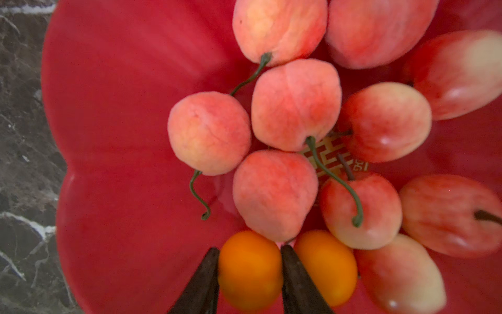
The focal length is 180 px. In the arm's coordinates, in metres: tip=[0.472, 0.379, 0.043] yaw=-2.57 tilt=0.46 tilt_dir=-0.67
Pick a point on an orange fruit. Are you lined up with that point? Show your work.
Orange fruit: at (250, 272)
Where the gripper would land: (251, 256)
Offset right in the image ~ 0.002 m
Offset up in the image ~ 0.006 m (measured in the arm's xy plane; from this camera angle, the point appears below the landing spot)
Image right, in the arm's axes = (cos(yaw), sin(yaw)) = (cos(-2.57), sin(-2.57)) = (-0.841, -0.541)
Image up, in the arm's axes = (-sin(yaw), cos(yaw)) = (0.541, -0.841)
Move = offset right * image right + offset up * image up = 0.002 * (-0.841, -0.541) + 0.006 * (0.541, -0.841) = (0.002, -0.006) m
Goal = tip + move = (0.472, 0.379) + (0.002, -0.006) = (0.474, 0.373) m
Distance to move = sqrt(0.002**2 + (-0.006)**2) = 0.006 m
Lined up (within 0.02 m)? 0.006 < 0.02, so yes
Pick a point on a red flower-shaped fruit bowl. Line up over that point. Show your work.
Red flower-shaped fruit bowl: at (121, 122)
Where the gripper would land: (251, 256)
Offset right in the image ~ -0.064 m
Offset up in the image ~ 0.066 m
Image right, in the arm's axes = (cos(yaw), sin(yaw)) = (cos(-2.57), sin(-2.57)) = (-0.841, -0.541)
Image up, in the arm's axes = (-sin(yaw), cos(yaw)) = (0.541, -0.841)
Move = offset right * image right + offset up * image up = -0.064 * (-0.841, -0.541) + 0.066 * (0.541, -0.841) = (0.090, -0.021) m
Goal = tip + move = (0.472, 0.379) + (0.090, -0.021) = (0.562, 0.358) m
Distance to move = sqrt(0.090**2 + (-0.021)**2) = 0.092 m
Lined up before moving (within 0.02 m)? 0.092 >= 0.02, so no
